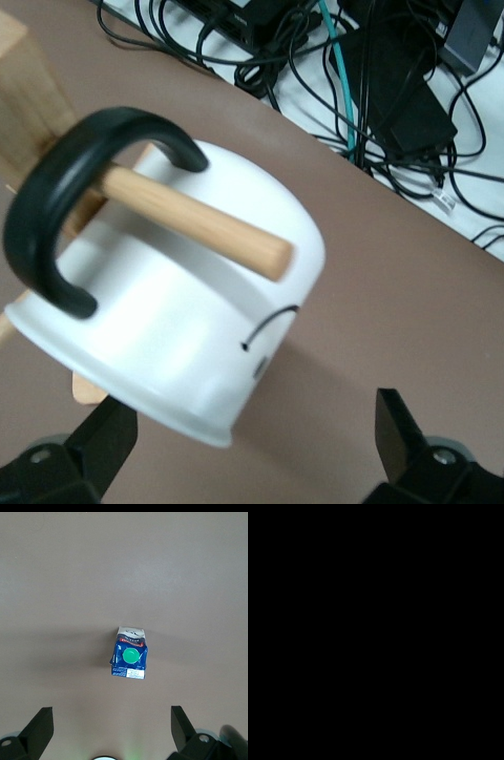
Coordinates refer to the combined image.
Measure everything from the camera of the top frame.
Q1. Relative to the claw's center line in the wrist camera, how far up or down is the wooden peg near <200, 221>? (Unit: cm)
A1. Approximately 7.6 centimeters up.

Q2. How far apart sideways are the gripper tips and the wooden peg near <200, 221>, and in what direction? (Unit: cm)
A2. It comes to 0.8 centimeters left.

